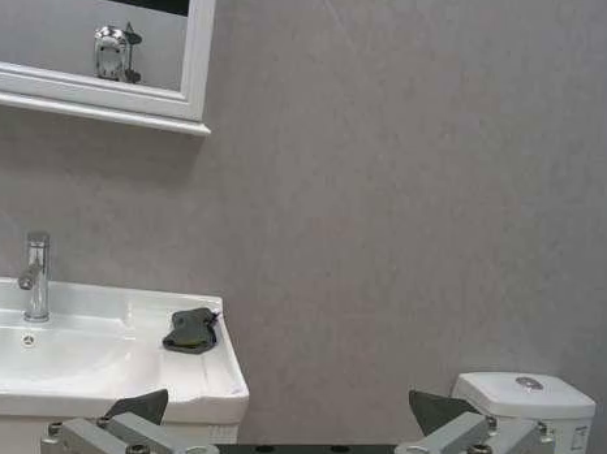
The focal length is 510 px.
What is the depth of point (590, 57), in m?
1.126
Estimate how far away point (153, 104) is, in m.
0.909
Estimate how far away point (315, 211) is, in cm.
111.2
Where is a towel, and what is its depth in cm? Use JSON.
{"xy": [190, 329], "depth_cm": 98.5}
